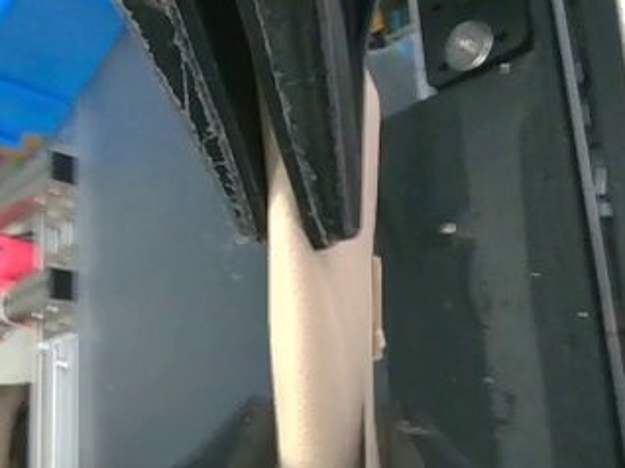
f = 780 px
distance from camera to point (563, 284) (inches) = 15.4
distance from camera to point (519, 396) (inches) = 15.4
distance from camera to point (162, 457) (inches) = 23.6
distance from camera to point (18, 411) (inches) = 38.4
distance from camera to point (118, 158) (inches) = 28.9
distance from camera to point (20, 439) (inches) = 37.4
